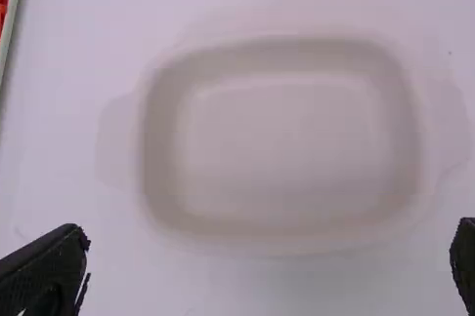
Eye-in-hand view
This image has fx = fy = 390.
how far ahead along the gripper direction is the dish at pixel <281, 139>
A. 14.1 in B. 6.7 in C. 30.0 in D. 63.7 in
B

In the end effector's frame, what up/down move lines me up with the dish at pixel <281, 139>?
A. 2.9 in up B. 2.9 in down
B

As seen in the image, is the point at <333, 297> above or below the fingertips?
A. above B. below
B

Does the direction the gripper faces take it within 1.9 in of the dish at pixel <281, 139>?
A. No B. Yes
A

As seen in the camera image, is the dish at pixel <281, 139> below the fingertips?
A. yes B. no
B

